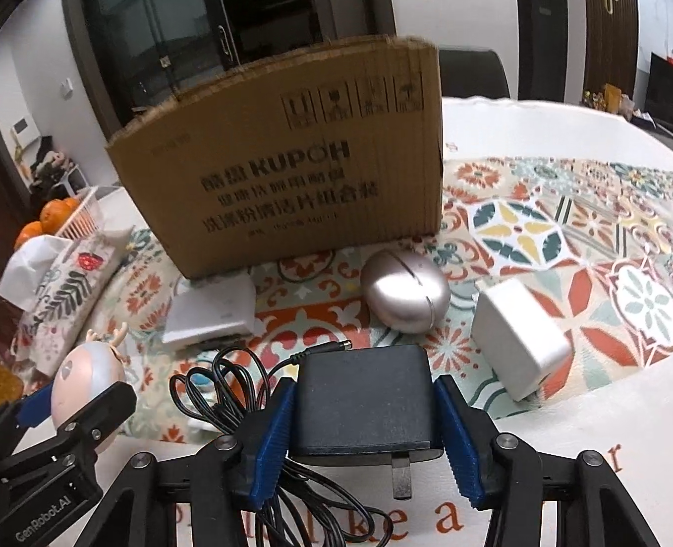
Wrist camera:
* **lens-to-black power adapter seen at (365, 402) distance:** 95 mm
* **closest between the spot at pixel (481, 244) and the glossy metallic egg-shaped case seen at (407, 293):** the glossy metallic egg-shaped case seen at (407, 293)
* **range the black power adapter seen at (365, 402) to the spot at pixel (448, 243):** 168 mm
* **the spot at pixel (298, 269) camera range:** 242 mm
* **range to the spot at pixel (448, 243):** 228 mm
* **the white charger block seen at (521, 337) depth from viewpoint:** 116 mm
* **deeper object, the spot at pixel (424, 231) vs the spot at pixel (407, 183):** the spot at pixel (424, 231)
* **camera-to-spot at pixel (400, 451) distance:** 82 mm
